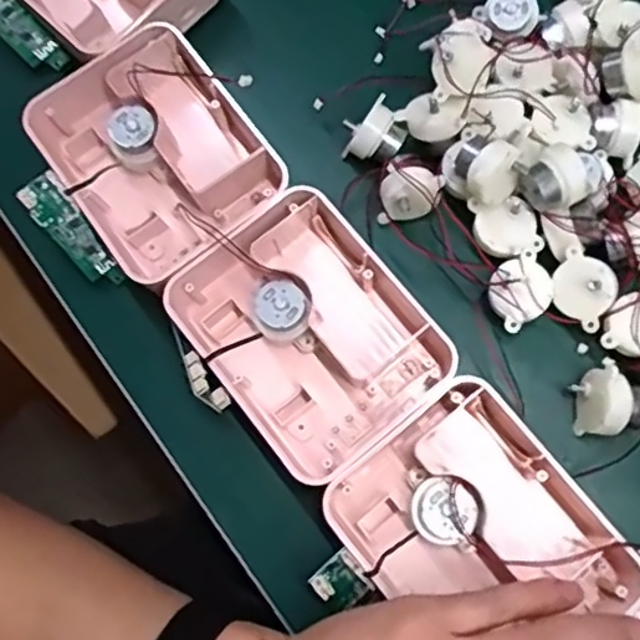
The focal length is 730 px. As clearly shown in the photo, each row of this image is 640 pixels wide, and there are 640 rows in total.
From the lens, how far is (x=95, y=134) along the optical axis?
405 millimetres

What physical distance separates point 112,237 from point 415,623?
0.814 feet

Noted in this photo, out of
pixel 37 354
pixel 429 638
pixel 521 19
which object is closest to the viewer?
pixel 429 638

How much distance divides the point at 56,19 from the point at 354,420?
287mm

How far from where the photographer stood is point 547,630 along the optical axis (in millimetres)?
305

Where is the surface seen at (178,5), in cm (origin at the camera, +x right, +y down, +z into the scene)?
(-8.2, -18.2, 41.6)

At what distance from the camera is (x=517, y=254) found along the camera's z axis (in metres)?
0.377

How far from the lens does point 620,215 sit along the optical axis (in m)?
0.388

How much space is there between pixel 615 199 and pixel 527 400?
0.393 feet

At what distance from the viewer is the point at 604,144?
38.8 centimetres

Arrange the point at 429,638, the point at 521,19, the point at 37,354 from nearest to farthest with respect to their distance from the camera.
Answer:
the point at 429,638 < the point at 521,19 < the point at 37,354

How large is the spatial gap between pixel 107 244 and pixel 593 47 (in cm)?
29.1

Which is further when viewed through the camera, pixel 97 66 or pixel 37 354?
pixel 37 354

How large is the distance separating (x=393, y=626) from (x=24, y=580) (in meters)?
0.158

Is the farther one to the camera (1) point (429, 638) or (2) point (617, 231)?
(2) point (617, 231)

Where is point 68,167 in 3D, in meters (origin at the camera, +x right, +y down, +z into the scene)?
(-0.146, -0.089, 0.427)

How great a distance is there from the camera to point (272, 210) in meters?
0.375

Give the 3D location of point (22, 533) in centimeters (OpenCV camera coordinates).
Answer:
(-13.2, 9.5, 34.0)

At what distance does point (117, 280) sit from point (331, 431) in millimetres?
146

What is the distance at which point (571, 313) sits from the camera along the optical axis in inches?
14.56

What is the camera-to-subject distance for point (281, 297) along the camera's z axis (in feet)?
1.201

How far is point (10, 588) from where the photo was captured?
0.325 meters
